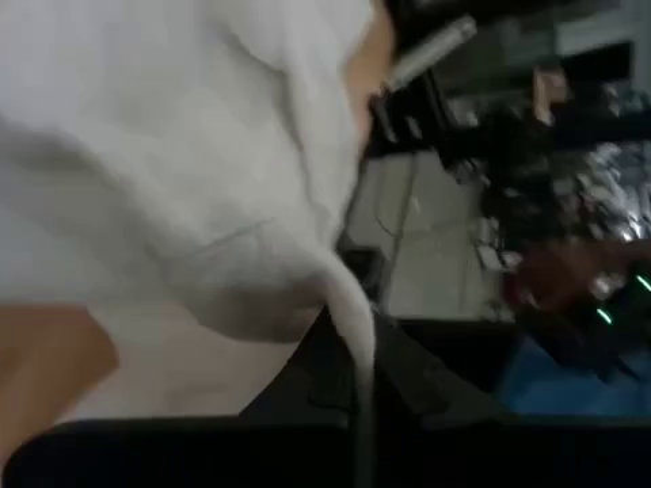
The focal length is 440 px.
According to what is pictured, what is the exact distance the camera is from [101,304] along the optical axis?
23.3cm

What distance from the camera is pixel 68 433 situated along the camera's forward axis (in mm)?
34

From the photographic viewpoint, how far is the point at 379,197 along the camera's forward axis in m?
2.629

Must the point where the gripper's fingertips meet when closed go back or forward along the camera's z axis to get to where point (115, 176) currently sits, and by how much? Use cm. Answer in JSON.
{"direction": "forward", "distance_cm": 11.8}

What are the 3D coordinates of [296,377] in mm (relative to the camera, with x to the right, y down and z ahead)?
(-5, 21, 67)

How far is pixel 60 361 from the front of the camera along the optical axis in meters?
0.210

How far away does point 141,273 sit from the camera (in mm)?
248

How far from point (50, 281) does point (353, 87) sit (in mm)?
398

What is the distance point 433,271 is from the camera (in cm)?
344.5

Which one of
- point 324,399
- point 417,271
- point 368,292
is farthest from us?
point 417,271

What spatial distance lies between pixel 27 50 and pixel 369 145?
0.396 metres

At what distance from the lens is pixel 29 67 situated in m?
0.201

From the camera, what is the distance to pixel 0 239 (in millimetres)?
194

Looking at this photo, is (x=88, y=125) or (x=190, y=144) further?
(x=190, y=144)

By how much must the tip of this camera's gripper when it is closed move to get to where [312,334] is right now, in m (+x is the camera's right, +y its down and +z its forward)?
(-0.011, -0.003, -0.025)

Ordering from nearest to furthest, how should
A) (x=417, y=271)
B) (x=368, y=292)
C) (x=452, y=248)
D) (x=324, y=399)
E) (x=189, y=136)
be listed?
(x=324, y=399) < (x=189, y=136) < (x=368, y=292) < (x=417, y=271) < (x=452, y=248)

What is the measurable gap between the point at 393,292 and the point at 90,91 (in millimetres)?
2605

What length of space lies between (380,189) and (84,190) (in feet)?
8.187

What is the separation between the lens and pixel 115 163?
0.748 ft

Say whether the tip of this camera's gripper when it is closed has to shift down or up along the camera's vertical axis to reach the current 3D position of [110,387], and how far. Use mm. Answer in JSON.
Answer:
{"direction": "down", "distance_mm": 57}

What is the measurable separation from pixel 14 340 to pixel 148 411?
8.8cm

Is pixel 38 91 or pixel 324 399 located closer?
pixel 324 399

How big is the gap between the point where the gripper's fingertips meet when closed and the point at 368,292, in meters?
0.288

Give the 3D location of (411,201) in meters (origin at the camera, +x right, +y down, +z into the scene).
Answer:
(0.607, -0.301, 3.122)

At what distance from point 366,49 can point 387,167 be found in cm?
227.1

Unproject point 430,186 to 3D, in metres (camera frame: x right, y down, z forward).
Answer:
(0.834, -0.458, 3.514)

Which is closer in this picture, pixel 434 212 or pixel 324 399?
pixel 324 399
